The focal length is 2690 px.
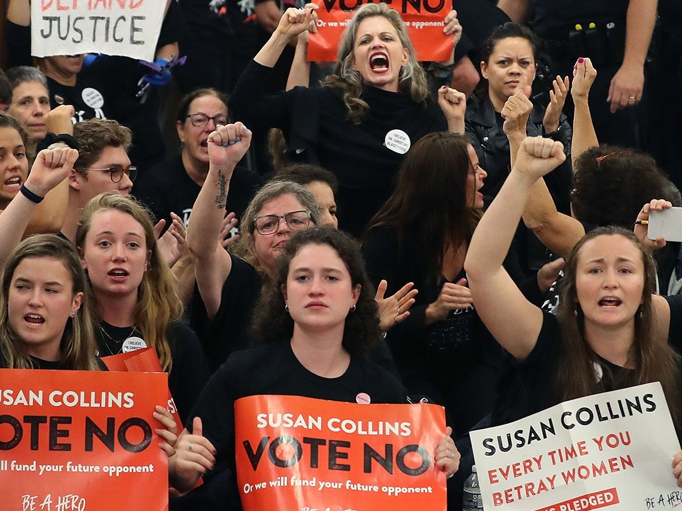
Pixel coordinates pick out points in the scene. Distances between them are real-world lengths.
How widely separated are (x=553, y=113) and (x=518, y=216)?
3.90 meters

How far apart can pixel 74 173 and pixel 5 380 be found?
11.1 feet

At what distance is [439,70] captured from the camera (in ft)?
46.8

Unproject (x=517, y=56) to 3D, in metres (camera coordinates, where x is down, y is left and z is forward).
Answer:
(-0.99, -0.87, 13.31)

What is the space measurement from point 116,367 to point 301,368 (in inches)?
27.3

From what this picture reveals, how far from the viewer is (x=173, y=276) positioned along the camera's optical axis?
976 centimetres

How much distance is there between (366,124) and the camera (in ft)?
41.9

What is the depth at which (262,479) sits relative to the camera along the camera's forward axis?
8284 millimetres

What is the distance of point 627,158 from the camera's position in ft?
36.4

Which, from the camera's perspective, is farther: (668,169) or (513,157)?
(668,169)

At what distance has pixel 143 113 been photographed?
48.1ft

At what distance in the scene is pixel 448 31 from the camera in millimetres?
14090

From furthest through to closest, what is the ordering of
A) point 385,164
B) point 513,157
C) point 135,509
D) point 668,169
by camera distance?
point 668,169, point 385,164, point 513,157, point 135,509

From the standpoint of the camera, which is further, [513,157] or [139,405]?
[513,157]

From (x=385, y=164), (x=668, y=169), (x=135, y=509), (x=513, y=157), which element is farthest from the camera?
(x=668, y=169)

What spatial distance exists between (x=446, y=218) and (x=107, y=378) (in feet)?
9.70

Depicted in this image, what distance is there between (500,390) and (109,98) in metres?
5.90

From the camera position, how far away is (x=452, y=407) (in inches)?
424

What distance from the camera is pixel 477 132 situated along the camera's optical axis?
13.3 metres

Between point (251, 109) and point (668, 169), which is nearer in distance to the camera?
point (251, 109)

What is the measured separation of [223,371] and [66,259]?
656 millimetres

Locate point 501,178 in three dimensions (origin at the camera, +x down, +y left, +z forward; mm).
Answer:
(-375, -781, 13088)

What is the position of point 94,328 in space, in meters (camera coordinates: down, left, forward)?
(0.25, 0.84, 9.22)
